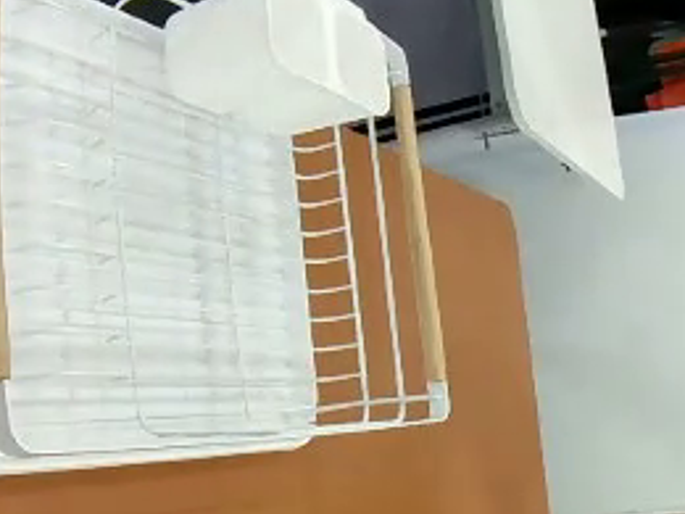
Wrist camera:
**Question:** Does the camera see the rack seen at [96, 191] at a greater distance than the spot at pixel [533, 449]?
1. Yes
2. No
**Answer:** 2. No

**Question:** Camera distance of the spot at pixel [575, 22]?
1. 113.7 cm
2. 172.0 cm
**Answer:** 2. 172.0 cm

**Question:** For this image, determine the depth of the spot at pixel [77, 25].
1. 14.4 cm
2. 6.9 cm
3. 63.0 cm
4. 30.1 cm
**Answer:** 3. 63.0 cm

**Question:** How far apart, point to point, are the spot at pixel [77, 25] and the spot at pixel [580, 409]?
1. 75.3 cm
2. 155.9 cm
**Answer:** 2. 155.9 cm

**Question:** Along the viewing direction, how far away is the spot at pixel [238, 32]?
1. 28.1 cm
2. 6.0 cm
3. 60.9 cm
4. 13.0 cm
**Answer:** 3. 60.9 cm

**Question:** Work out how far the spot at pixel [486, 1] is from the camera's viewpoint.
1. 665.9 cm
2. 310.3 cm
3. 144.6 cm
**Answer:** 3. 144.6 cm

